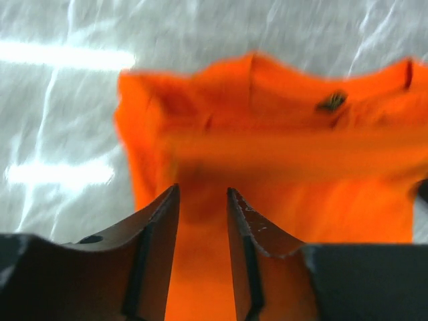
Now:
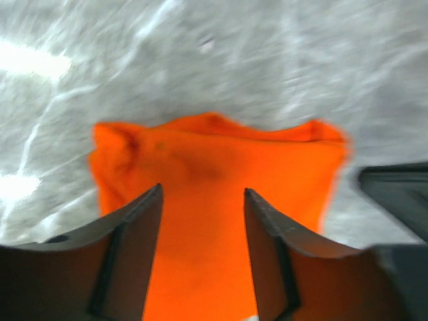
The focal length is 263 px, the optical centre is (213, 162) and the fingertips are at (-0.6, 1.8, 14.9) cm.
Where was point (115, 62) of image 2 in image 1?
out of view
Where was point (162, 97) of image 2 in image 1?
[195, 31]
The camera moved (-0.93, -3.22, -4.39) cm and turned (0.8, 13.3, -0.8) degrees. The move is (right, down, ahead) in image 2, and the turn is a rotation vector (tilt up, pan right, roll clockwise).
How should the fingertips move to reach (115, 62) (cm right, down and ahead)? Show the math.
Same point in image 1: out of view, so can't triangulate
Depth by eye ≈ 18.9 cm
Right of the camera = (x − centre x) × depth / focal length = (115 − 213) × 18.9 / 263 = -7.0 cm
Down from the camera = (y − centre y) × depth / focal length = (62 − 162) × 18.9 / 263 = -7.2 cm
From the fingertips = (right, down, depth) − fingertips = (-7.0, -7.2, 18.9) − (-0.6, 1.8, 14.9) = (-6.4, -9.0, 4.0) cm
Between the fingers? no
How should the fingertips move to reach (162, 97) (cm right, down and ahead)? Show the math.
Same point in image 1: (195, 31)
Lens distortion: small
Corrected for the turn = (195, 31) rotated by (-0.8, -13.3, 0.8) degrees = (134, 29)
Shift in y = 29 − 97 = -68 px
Pixels from centre = 29 − 162 = -133 px
Depth = (focal length × move down − pixels from centre × move ahead) / shift = (263 × (-3.22) − (-133) × (-4.39)) / (-68) = (-846.86 − 583.87) / (-68) = -1430.73 / (-68) = 21.0 cm
Right of the camera = (x − centre x) × depth / focal length = (162 − 213) × 21.0 / 263 = -4.1 cm
Down from the camera = (y − centre y) × depth / focal length = (97 − 162) × 21.0 / 263 = -5.2 cm
From the fingertips = (right, down, depth) − fingertips = (-4.1, -5.2, 21.0) − (-0.6, 1.8, 14.9) = (-3.5, -7.0, 6.1) cm
Between the fingers? no
